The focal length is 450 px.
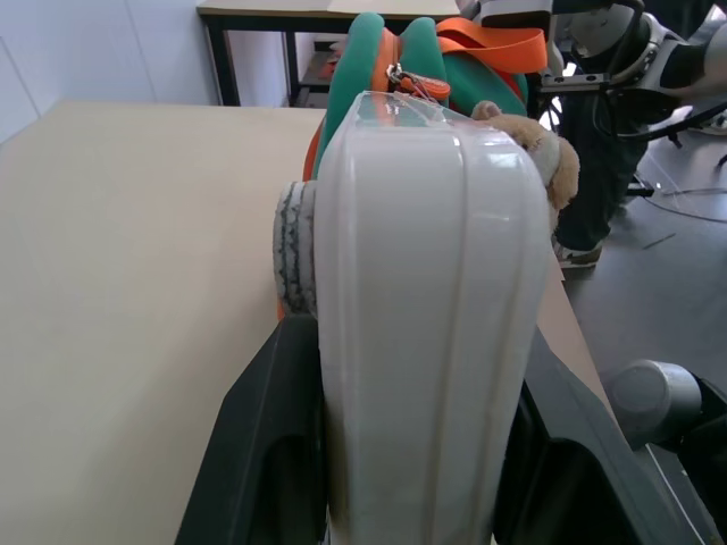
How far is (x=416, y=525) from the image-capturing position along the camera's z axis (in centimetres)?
6.3

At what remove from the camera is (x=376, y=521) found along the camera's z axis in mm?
63

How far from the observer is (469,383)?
0.06m

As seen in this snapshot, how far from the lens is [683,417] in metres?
0.45

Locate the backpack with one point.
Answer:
(375, 68)

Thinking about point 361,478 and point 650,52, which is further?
point 650,52

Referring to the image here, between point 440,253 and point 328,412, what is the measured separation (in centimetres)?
2.7

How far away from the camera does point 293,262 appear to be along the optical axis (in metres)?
0.07

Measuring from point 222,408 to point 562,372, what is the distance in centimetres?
4.9

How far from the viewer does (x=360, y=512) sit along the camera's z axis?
0.06 metres

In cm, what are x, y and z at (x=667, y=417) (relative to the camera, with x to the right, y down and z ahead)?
(31.2, 14.6, 45.2)

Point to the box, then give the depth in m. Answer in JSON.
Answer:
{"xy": [426, 319], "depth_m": 0.055}

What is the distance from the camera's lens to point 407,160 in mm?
56

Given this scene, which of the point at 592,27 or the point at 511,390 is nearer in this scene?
the point at 511,390

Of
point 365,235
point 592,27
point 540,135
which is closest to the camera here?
point 365,235

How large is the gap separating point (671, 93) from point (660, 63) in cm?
2.7

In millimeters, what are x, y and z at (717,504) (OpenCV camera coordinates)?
(330, 214, 411)

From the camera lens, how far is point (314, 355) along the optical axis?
69 millimetres

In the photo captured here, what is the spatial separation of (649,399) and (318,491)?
51.9cm
